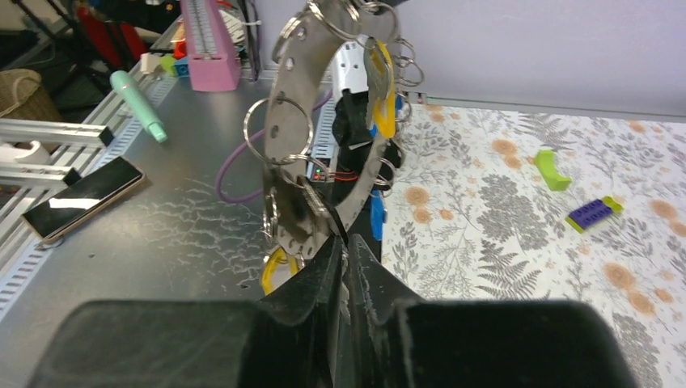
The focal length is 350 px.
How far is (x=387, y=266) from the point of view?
49.4cm

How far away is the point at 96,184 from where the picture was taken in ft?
1.833

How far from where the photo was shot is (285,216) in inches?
5.38

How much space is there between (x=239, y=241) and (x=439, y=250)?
0.959 feet

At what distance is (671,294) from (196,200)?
2.298ft

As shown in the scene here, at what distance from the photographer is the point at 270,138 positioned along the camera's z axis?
0.385 feet

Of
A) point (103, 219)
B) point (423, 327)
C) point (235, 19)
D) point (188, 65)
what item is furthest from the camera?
point (235, 19)

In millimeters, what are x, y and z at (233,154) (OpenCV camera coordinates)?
(-202, -78, 626)

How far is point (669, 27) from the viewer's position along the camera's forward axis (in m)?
0.680

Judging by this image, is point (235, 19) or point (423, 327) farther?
point (235, 19)

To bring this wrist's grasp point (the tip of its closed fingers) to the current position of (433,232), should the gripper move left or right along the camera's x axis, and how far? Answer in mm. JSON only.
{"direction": "right", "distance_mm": 133}

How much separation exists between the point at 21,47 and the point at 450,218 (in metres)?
2.710

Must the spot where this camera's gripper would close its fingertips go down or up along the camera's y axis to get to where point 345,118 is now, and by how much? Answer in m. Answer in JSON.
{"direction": "up", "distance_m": 0.133}

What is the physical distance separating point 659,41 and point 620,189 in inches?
14.09

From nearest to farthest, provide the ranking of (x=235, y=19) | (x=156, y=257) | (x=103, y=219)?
1. (x=156, y=257)
2. (x=103, y=219)
3. (x=235, y=19)

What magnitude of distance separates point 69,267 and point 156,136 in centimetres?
26.0

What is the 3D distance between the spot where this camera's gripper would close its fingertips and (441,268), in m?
0.378

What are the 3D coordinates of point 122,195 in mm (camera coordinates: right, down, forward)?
(-361, -5, 560)

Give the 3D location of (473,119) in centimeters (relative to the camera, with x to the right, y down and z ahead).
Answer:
(26.1, -16.2, 71.4)

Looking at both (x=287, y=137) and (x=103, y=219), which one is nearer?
(x=287, y=137)

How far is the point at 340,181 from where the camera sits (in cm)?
58.3

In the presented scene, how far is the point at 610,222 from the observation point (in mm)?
551

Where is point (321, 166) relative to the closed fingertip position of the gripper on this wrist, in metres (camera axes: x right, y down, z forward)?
(-0.041, -0.072, 0.445)

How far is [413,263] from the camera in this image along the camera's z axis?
0.497m

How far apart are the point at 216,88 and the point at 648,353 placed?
2.771ft

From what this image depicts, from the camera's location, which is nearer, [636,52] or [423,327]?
[423,327]

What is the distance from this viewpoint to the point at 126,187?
55.9 centimetres
